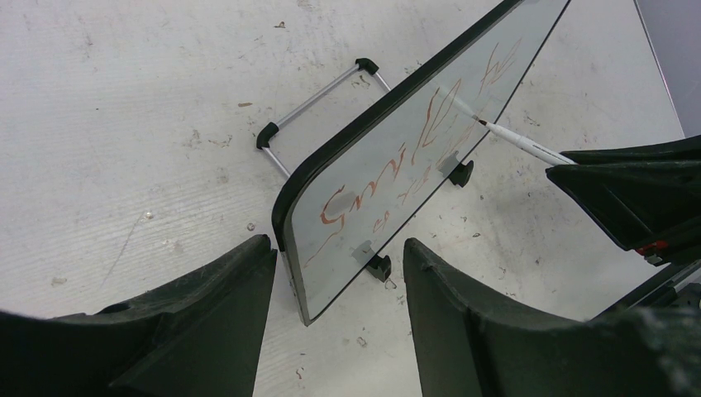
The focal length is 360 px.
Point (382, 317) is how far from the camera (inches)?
13.3
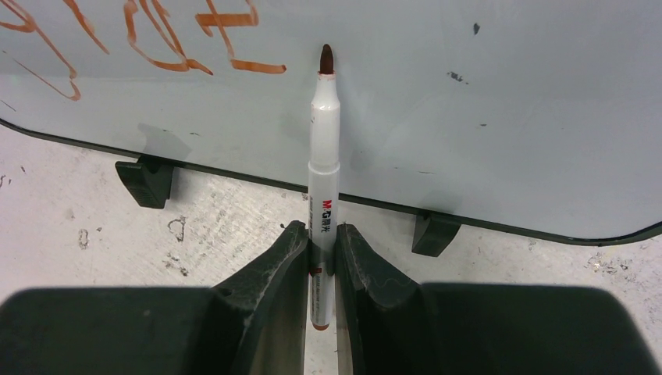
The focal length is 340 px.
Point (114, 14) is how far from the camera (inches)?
3.5
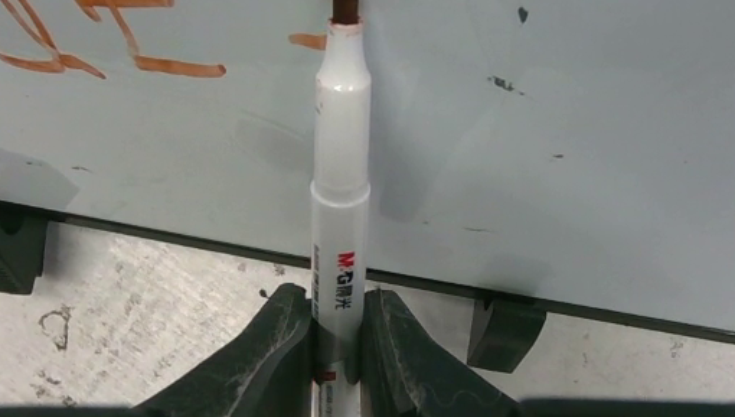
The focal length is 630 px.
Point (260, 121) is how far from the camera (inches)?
4.5
